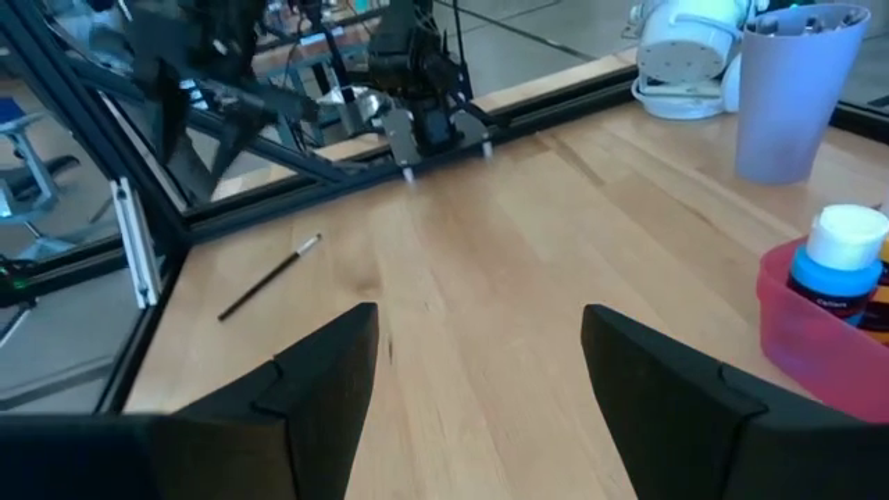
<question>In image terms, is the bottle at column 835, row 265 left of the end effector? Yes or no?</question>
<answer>No.</answer>
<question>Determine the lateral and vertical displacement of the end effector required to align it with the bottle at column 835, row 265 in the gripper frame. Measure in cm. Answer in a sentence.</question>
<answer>The in-plane displacement from the gripper axis to the bottle at column 835, row 265 amounts to 18.1 centimeters right and 3.0 centimeters down.</answer>
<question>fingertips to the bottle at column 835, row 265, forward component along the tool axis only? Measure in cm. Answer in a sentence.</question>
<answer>In the gripper's forward direction, the gap from the tips to the bottle at column 835, row 265 measures 10.5 centimeters.</answer>
